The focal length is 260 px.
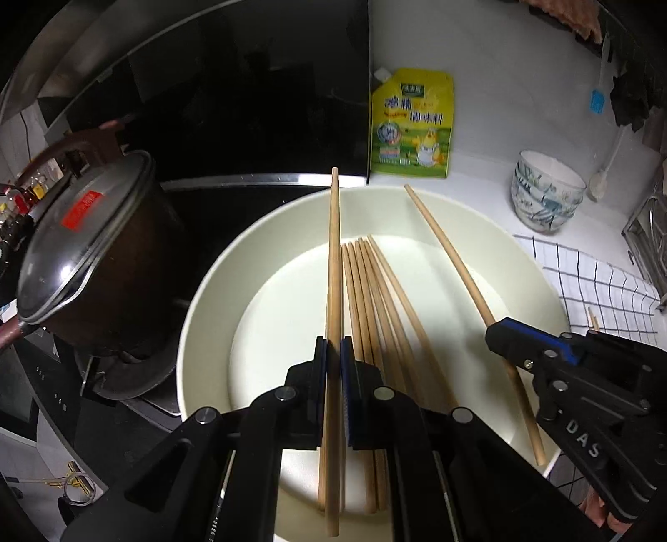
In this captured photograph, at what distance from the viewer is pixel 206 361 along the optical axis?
0.166 metres

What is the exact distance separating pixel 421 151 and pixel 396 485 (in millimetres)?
398

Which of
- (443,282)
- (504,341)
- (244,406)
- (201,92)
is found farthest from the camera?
(201,92)

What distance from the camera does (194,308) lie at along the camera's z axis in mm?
161

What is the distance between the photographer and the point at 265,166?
1.186 feet

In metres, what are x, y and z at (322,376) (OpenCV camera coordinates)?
(-0.004, 0.036, 0.092)

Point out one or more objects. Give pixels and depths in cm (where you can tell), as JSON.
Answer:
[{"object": "cream plate", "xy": [520, 267], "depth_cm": 18.4}, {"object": "metal rack", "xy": [650, 234]}, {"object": "yellow pouch", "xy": [412, 126], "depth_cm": 31.6}, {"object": "lidded dark pot", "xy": [84, 250]}]

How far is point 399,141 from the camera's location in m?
0.333

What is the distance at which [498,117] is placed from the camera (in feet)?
0.913

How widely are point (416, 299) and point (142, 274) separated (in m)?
0.229

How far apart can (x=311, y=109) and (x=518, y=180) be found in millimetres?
304

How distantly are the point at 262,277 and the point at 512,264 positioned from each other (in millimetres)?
233

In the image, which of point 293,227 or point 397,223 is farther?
point 397,223

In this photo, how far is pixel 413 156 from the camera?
34.4 centimetres

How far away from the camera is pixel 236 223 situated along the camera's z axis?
1.063ft

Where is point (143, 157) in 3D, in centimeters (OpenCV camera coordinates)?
(-16.4, -10.6, 15.6)

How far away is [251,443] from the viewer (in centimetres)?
5.5

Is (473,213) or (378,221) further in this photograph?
(378,221)
